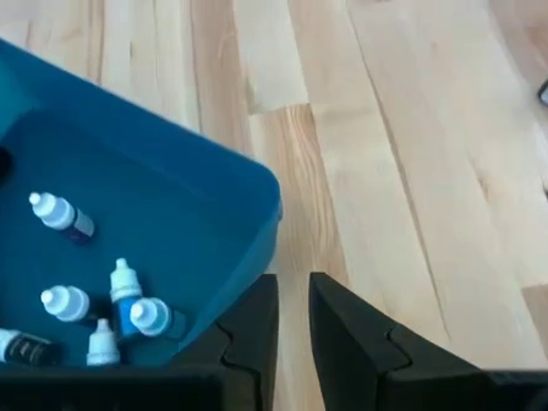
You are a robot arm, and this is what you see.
(1) If you covered the half of the photo that doesn't show the tiny white-capped bottle at pixel (62, 218), which half would stay visible, left or right?
Solution: left
(2) To slide the tiny white-capped bottle at pixel (62, 218) to the horizontal centre of the photo, which way should it move, left or right?
Solution: right
